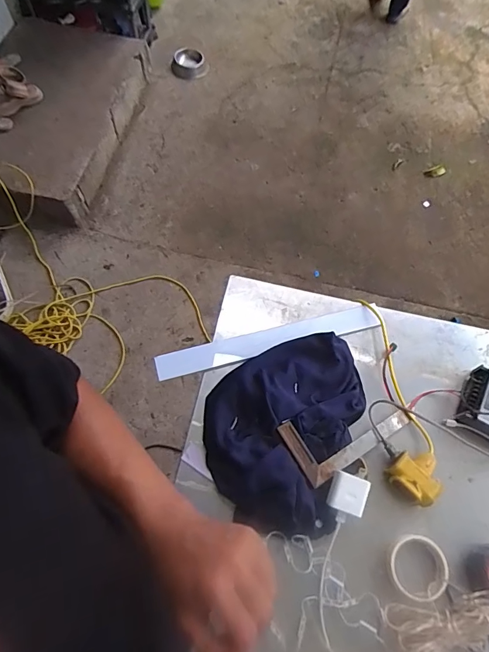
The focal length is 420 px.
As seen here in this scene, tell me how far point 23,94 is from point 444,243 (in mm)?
2247

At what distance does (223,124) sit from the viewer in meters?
2.340

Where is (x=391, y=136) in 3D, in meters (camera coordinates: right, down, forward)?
(0.776, -1.002, 2.226)

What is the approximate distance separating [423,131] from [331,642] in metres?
2.373

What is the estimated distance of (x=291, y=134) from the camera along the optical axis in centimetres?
227.6

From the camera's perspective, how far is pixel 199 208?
2065 mm

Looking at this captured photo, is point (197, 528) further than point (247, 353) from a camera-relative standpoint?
No

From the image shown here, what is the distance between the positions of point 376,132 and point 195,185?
1.006 m

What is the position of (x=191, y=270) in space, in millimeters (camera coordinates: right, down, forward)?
(-236, -250, 1877)

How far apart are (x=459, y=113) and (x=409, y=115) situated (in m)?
0.272

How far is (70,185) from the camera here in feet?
6.123

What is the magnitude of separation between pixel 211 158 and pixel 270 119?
0.436m

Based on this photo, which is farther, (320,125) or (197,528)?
(320,125)

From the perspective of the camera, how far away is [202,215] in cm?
204.7

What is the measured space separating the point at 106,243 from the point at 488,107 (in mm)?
2210

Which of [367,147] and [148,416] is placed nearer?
[148,416]

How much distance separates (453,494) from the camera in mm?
721

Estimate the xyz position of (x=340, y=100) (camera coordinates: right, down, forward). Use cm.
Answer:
(54.2, -127.9, 238.2)

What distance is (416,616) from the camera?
0.622 m

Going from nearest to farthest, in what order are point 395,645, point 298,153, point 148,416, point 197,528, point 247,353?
point 197,528
point 395,645
point 247,353
point 148,416
point 298,153

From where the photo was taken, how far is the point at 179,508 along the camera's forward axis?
1.311 ft

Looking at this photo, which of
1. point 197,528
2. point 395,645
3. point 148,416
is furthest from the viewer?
point 148,416

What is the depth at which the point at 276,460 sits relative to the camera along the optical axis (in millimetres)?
689
